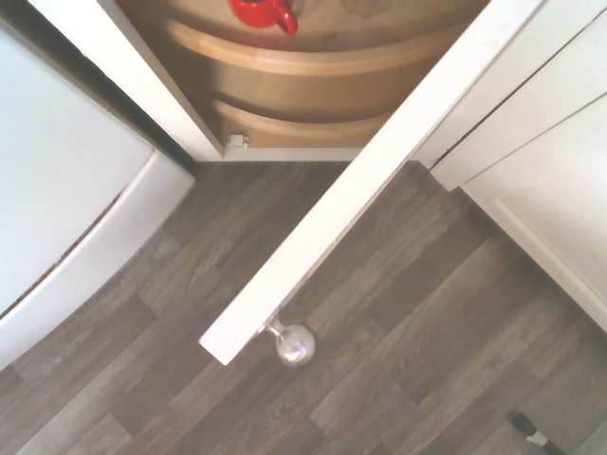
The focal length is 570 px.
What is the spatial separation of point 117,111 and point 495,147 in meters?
0.506

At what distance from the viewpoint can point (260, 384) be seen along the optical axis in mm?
1088

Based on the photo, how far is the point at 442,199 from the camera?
1097mm

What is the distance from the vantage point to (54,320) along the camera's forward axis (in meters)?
0.917

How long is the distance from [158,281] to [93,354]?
18.4 cm

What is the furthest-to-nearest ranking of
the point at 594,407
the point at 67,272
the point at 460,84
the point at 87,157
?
the point at 594,407
the point at 67,272
the point at 87,157
the point at 460,84

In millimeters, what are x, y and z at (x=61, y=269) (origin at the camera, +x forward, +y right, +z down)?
(799, -334, 56)

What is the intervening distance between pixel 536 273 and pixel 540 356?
0.156 metres

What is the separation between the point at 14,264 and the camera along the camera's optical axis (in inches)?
27.60

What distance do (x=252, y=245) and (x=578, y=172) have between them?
60.0 centimetres

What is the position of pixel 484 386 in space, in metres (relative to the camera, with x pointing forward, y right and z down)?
(1.082, 0.338, 0.295)

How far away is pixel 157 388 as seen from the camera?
3.578 ft

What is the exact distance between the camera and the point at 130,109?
0.793 meters

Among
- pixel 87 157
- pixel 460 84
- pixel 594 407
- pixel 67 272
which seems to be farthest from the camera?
pixel 594 407

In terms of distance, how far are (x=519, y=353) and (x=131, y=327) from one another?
73.2 centimetres

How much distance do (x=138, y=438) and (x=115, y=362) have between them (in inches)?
5.84

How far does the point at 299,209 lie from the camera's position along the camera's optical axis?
110.1 cm

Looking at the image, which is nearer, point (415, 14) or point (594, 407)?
point (415, 14)

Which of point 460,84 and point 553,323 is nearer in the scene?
point 460,84

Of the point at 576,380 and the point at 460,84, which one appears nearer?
the point at 460,84

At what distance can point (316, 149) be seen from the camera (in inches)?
40.46

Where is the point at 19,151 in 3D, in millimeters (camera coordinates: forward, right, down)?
(559, -273, -75)

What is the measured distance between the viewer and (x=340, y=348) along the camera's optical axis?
1.088m
